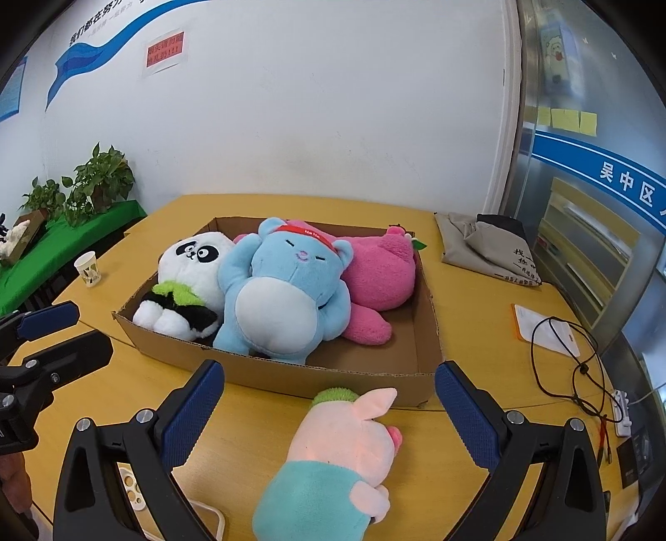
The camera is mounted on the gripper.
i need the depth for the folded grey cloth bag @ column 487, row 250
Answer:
56.3 cm
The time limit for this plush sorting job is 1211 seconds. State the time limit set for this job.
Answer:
The time limit is 1211 seconds.
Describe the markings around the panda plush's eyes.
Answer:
The panda plush has black patches around its eyes on a white face.
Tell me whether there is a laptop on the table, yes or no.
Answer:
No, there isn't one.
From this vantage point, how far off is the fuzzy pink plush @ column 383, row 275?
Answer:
35.8 cm
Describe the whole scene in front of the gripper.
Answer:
Several plush toys, including a panda and a light blue bear, sit in an open cardboard box on a yellow wooden table, and a pink pig plush lies in front of the box. Black gripper arms with blue pads reach in from the bottom of the view. Behind the table are a white wall, potted plants on a green-covered table and a glass panel with a blue stripe.
